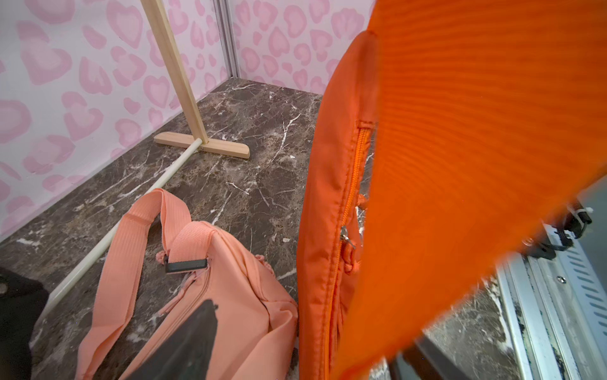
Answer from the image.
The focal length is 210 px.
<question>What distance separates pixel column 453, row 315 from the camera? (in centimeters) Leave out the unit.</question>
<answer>27.1</answer>
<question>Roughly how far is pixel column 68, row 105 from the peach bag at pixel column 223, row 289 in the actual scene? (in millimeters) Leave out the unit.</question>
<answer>440</answer>
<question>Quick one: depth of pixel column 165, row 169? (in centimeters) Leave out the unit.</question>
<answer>43.1</answer>
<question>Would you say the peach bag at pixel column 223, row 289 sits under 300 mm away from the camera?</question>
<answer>yes</answer>
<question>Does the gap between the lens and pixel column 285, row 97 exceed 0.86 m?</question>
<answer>no</answer>
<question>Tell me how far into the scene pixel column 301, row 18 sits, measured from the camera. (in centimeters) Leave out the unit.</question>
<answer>60.6</answer>
